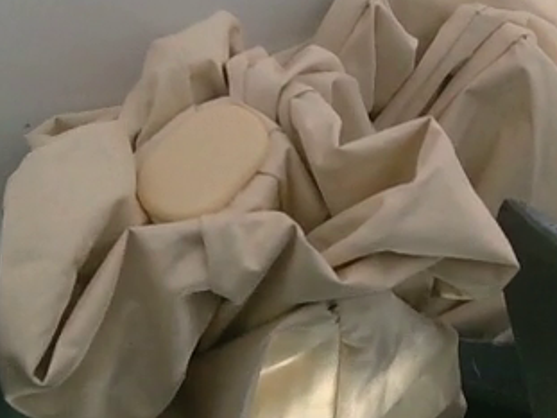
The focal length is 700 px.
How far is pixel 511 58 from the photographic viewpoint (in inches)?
6.49

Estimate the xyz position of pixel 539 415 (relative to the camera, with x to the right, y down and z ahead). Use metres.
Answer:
(0.046, 0.036, 0.125)

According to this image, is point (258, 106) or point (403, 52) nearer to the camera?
point (258, 106)

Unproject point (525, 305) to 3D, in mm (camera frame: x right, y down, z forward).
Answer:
(46, 18, 130)

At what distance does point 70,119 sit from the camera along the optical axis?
0.130 metres

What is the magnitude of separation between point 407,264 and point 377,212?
0.036 ft

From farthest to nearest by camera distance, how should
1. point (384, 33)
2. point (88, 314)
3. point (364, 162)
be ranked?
point (384, 33), point (364, 162), point (88, 314)

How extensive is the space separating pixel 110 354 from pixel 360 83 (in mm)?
87

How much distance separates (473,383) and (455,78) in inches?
2.87

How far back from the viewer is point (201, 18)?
0.452 feet

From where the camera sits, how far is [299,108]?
12.4cm

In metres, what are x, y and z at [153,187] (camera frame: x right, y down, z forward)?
(-0.020, -0.004, 0.112)

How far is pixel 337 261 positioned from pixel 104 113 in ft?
0.177

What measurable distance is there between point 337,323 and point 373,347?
0.042ft

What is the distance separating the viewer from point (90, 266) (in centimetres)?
10.4

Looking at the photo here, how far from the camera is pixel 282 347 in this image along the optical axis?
4.79 inches

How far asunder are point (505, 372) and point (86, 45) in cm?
12.0

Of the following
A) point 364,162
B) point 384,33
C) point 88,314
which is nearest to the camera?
point 88,314

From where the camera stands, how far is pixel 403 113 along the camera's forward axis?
0.170 meters

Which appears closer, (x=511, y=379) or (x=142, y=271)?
(x=142, y=271)

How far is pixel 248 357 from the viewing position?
0.365 ft

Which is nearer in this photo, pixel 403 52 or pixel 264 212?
pixel 264 212

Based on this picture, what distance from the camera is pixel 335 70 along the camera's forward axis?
5.65 inches
